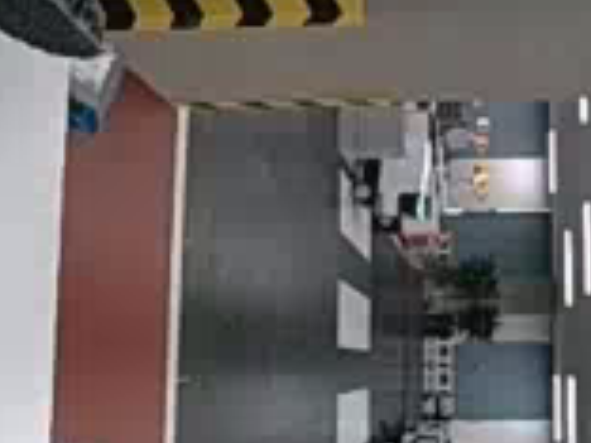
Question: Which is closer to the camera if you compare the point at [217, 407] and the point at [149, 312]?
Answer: the point at [149, 312]

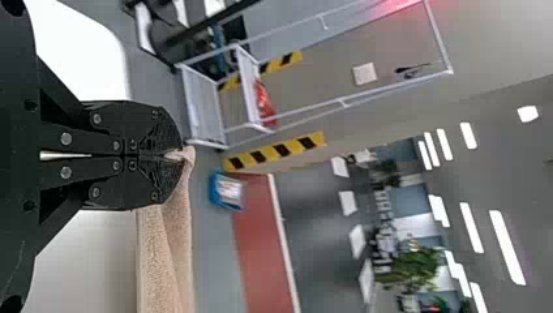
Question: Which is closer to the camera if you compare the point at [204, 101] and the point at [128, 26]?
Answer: the point at [128, 26]

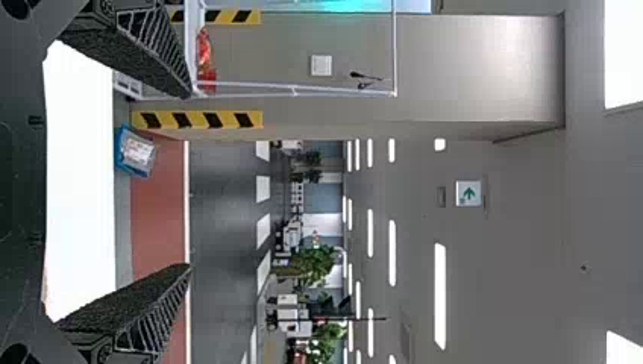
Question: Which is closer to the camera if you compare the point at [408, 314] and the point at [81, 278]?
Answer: the point at [81, 278]

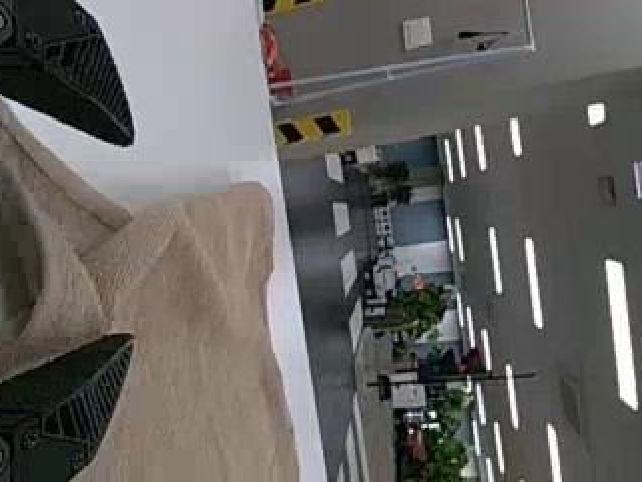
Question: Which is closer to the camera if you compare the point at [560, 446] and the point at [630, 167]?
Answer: the point at [630, 167]

